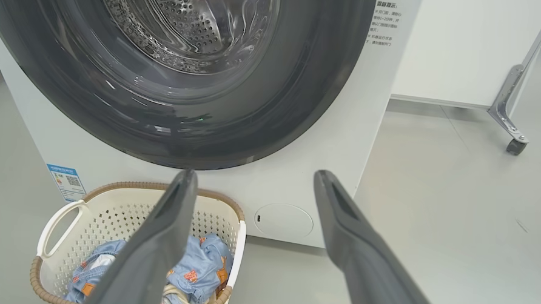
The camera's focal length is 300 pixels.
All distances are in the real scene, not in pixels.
From point (49, 7), how far is point (483, 161)? Answer: about 1082 mm
Camera-wise, point (481, 86) or point (107, 249), which is closer? Answer: point (107, 249)
In this photo, does point (508, 108) lie less than 2000 mm from the point the shot was taken from? Answer yes or no. Answer: yes
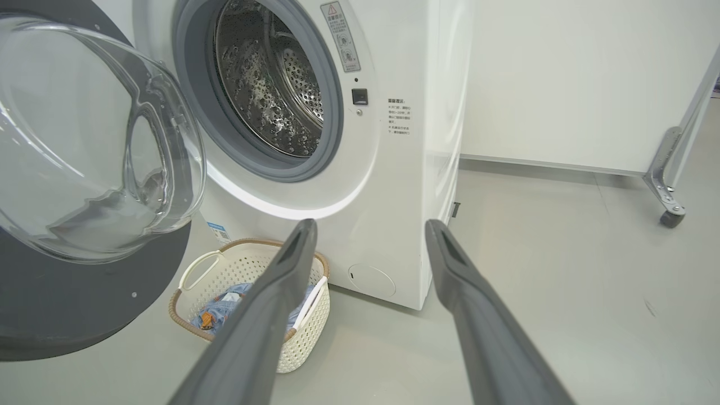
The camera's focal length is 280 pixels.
From point (617, 367), how far is point (613, 77)? Answer: about 706 mm
Camera-wise, point (617, 367) or point (141, 76), which is closer? Answer: point (141, 76)
In this photo, does point (546, 161) lie less than 2000 mm from the point the shot was taken from? Answer yes or no. Answer: yes
